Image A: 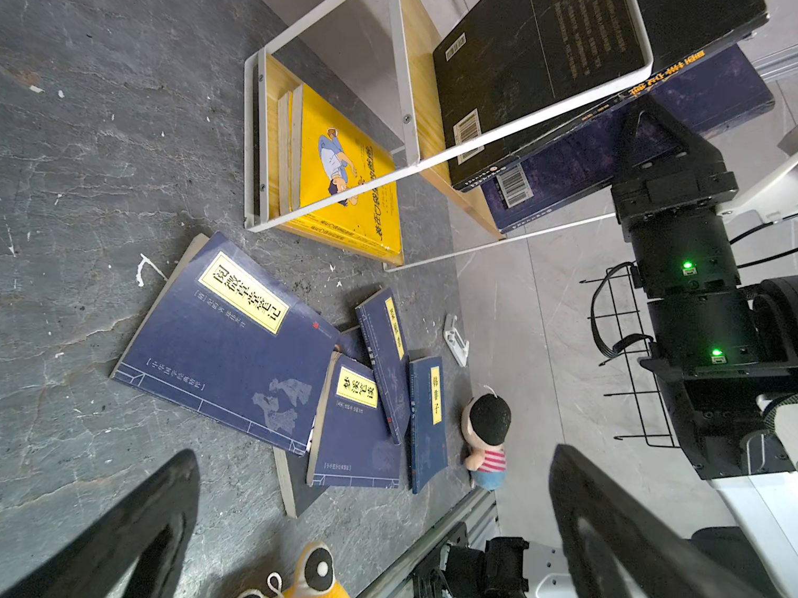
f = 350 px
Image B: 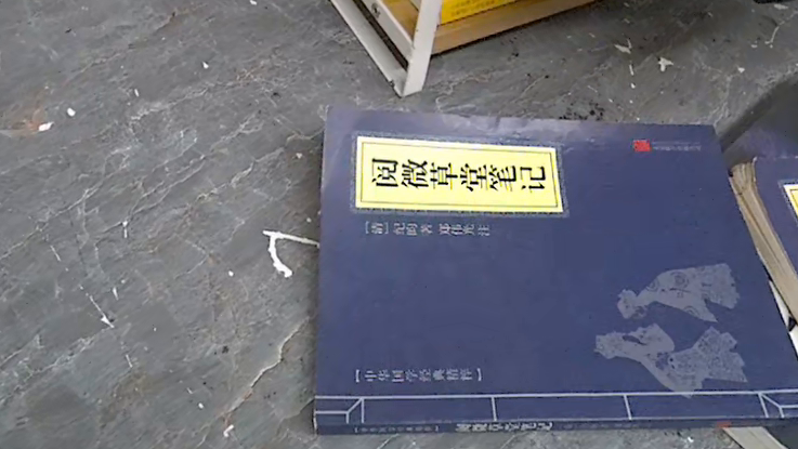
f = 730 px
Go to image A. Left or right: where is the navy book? Left
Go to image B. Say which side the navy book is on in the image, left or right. Right
